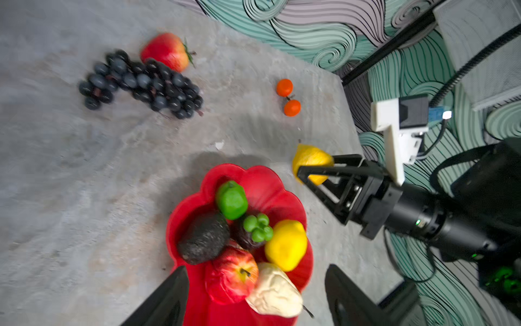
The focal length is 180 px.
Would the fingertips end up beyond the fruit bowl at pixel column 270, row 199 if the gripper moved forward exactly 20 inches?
yes

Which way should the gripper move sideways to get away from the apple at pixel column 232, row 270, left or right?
right

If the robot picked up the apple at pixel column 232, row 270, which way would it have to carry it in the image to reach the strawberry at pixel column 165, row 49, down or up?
up

